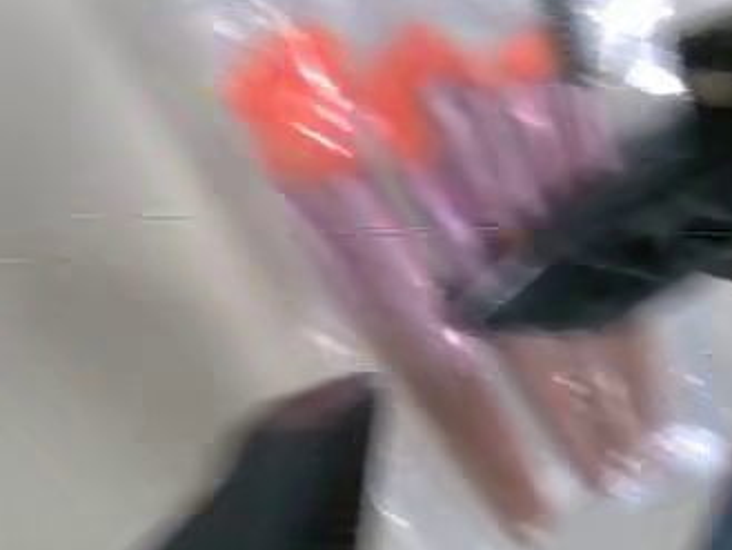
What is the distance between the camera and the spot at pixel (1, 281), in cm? Approximately 18 centimeters.
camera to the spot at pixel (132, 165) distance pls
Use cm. 20 centimeters from the camera.
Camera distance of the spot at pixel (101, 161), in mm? Roughly 198 millimeters from the viewpoint.
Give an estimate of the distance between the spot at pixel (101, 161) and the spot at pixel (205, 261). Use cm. About 3 centimeters.
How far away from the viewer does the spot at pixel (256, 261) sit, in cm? About 21 centimeters from the camera.
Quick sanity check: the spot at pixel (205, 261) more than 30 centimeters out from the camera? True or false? False.
